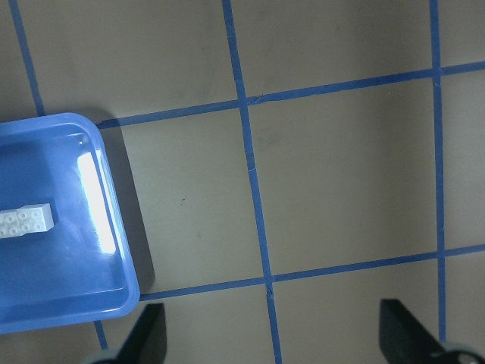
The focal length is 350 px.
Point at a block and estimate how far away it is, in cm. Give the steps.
Position in the image: (27, 219)
Edges: (22, 207), (27, 234)
Size in the image = sqrt((27 - 22)**2 + (234 - 207)**2) = 27 px
True size ~ 3.4 cm
Depth = focal length * true size / size in the image = 350 * 3.4 / 27 = 44.1 cm
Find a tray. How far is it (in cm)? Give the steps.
Position in the image: (125, 280)
Edges: (42, 117), (71, 324)
Size in the image = sqrt((71 - 42)**2 + (324 - 117)**2) = 209 px
True size ~ 27.0 cm
Depth = focal length * true size / size in the image = 350 * 27.0 / 209 = 45.2 cm
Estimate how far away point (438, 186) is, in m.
0.461
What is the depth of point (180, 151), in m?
0.445
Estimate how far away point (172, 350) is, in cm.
51.2
